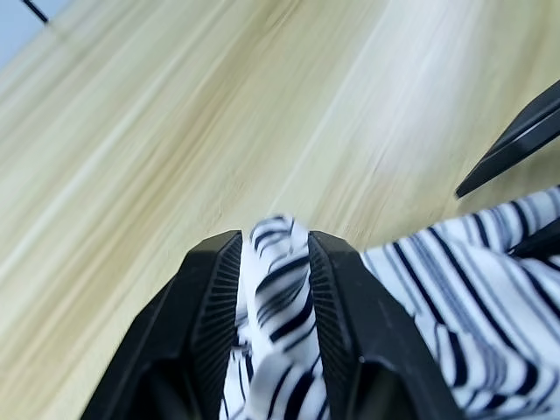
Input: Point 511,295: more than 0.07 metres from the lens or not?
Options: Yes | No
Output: Yes
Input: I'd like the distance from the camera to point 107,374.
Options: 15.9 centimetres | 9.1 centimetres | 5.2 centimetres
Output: 5.2 centimetres
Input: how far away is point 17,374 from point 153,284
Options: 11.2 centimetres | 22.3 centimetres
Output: 11.2 centimetres
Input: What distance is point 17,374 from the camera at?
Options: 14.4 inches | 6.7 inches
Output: 6.7 inches
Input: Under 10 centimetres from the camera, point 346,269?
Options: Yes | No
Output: Yes
